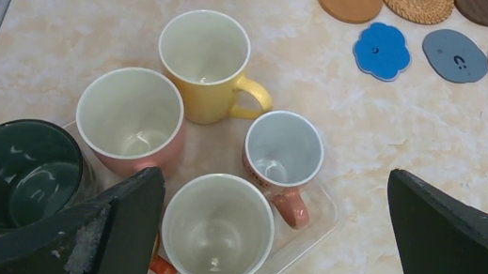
Coming at the green cup seen at (x=23, y=176) from the side opposite the yellow cup seen at (x=203, y=42): is that the left or right in the camera image?
Answer:
left
To blur out the blue cloud coaster seen at (x=381, y=47) for privacy, which half of the image should I blur, left or right?
Answer:
right
A pointer held at the pinkish cup seen at (x=129, y=114) should indicate the green cup seen at (x=23, y=176). Which way in the image does it aim horizontally, left or right?
Answer:
left
Would a robot that believes the pinkish cup seen at (x=129, y=114) is further left than the yellow cup seen at (x=203, y=42) in this view be mistaken?
Answer:
no
